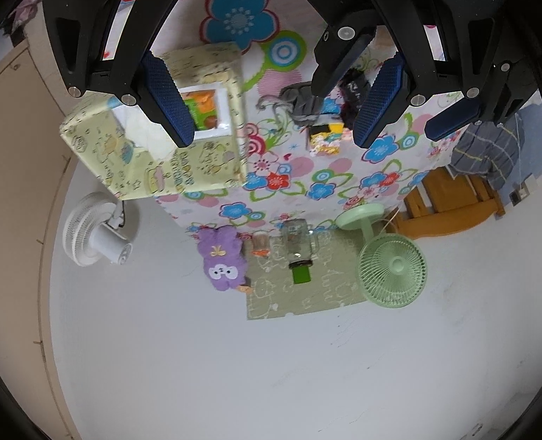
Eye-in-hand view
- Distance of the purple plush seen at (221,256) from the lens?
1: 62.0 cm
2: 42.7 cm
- 1: 62.0 cm
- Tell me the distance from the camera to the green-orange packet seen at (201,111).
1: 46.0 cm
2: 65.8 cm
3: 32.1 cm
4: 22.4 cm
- 4: 22.4 cm
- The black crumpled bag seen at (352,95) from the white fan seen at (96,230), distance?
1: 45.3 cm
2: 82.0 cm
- 2: 82.0 cm
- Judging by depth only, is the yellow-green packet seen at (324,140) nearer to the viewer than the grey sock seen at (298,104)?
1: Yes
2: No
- 2: No
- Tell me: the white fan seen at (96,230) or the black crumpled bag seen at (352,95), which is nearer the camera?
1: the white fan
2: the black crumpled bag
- 2: the black crumpled bag
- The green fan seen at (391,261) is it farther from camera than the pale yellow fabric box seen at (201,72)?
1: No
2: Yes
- 2: Yes
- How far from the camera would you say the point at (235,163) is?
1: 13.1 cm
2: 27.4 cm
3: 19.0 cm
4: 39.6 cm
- 2: 27.4 cm
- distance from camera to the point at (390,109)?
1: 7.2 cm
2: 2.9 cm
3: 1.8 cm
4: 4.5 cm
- 1: 7.2 cm
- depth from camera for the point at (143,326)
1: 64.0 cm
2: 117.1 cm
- 1: 64.0 cm
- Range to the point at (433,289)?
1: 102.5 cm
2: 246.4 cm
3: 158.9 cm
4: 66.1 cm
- 4: 66.1 cm
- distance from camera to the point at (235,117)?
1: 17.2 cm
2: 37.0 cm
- 1: 17.2 cm
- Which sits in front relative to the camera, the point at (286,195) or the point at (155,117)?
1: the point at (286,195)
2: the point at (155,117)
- 2: the point at (155,117)
